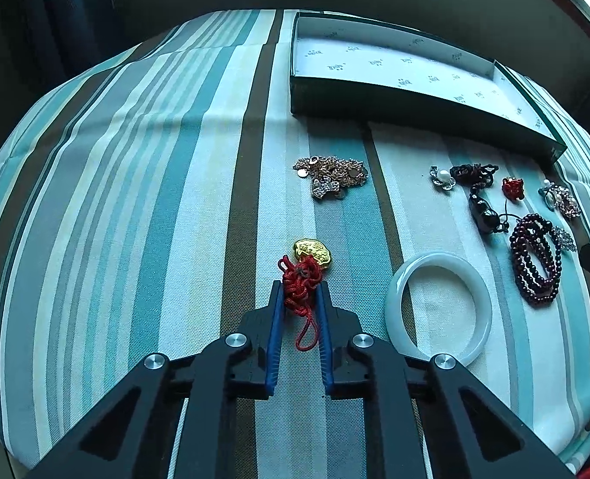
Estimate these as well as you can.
Estimate how far from the lens the surface at column 428, row 296 is. 5.2 inches
Estimate how far from the lens the surface at column 450, row 283 is. 5.3 inches
Estimate how far from the lens the surface at column 86, row 342 is. 4.3 inches
